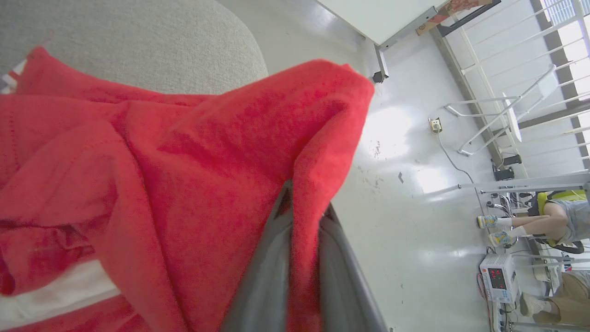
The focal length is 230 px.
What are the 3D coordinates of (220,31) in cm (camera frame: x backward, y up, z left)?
(-27.1, 16.1, 9.0)

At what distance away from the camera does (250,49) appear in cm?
30.4

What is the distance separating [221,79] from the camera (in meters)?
0.242

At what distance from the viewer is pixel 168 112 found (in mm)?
130

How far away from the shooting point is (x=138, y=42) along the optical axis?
0.192 m

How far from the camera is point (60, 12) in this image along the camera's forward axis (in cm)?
15.8

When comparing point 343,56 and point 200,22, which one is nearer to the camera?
point 200,22

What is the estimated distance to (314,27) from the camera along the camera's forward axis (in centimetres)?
106.3

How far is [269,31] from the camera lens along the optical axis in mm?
873

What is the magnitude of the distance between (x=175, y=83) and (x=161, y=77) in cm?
1.2

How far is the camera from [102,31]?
17.4 cm

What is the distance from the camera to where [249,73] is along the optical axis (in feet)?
0.917

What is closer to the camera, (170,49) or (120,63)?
(120,63)

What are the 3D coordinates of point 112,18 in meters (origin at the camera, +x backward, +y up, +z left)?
(-0.183, 0.123, 0.153)

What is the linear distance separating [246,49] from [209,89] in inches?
4.06

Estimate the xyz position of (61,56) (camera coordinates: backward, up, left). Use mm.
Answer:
(-150, 76, 164)

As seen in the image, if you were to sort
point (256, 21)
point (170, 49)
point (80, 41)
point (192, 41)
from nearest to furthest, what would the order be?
point (80, 41) < point (170, 49) < point (192, 41) < point (256, 21)

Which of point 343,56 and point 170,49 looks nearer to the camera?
point 170,49

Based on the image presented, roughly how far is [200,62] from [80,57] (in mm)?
97

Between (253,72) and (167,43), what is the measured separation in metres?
0.102

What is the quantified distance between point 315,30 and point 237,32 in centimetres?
91.1

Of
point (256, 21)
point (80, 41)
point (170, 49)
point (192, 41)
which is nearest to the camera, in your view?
point (80, 41)

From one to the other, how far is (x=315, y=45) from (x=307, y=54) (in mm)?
96
